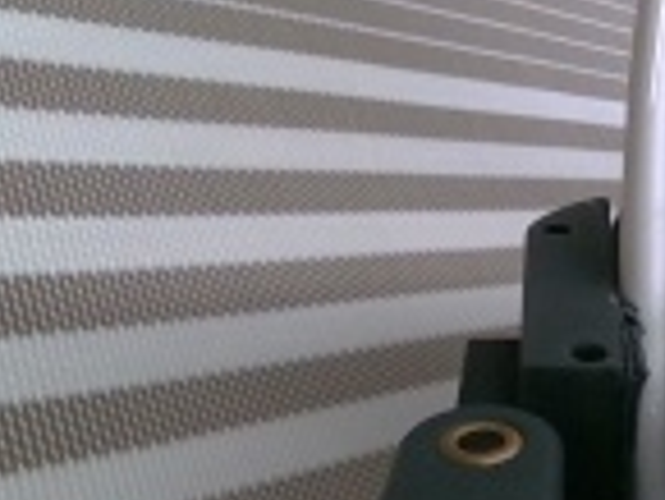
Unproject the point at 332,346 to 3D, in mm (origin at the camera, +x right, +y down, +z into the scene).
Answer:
(1, 21, 224)

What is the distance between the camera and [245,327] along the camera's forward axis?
0.697 feet

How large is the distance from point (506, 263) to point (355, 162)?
0.053 metres

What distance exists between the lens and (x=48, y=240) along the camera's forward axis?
196 millimetres

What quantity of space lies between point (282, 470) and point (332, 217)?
65 millimetres

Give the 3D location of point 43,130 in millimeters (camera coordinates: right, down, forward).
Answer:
(-52, -23, 206)

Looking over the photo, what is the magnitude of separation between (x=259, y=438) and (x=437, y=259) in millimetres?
77

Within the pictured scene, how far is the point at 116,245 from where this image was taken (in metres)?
0.204

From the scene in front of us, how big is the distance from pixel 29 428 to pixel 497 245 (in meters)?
0.138

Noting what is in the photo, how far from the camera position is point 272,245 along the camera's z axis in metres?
0.227

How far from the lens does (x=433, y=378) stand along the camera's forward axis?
23.7 centimetres

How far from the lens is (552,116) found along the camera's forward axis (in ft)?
1.070

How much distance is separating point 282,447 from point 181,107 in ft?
0.254

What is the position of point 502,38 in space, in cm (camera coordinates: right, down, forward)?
(5.7, -7.1, 33.0)

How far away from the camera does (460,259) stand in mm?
264

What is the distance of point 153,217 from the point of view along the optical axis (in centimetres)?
21.1

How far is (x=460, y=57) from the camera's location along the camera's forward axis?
1.012 feet
